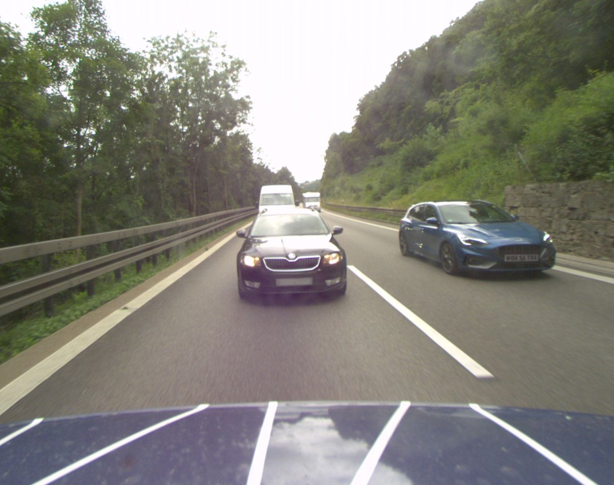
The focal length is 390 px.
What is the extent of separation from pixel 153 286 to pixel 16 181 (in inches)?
570

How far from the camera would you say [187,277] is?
9.31 meters

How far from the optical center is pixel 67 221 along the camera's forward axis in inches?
635

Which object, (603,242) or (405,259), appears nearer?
(603,242)

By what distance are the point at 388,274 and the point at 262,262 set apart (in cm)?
304

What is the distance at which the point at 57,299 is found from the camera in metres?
5.32

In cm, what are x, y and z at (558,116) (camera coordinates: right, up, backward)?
(757, 388, -1236)

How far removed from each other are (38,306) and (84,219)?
52.3 feet

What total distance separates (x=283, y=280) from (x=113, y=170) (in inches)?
738

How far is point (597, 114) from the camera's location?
9.47 meters

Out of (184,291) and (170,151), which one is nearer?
(184,291)

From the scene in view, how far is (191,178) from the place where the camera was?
34.2 metres

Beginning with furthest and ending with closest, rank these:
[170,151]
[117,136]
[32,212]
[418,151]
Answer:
1. [418,151]
2. [170,151]
3. [117,136]
4. [32,212]

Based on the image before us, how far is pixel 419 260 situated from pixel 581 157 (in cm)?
480

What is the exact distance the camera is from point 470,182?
21.5m

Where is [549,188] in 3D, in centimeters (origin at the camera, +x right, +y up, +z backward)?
(623, 144, -1072)

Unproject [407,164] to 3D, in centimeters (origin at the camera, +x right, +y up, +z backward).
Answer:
(893, 720, -3633)

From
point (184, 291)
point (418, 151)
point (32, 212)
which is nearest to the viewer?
point (184, 291)

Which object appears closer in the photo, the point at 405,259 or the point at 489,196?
the point at 405,259

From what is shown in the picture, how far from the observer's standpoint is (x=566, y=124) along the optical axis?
10333mm

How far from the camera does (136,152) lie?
73.4ft

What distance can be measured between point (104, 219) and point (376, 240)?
16.0 m

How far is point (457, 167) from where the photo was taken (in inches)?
1012
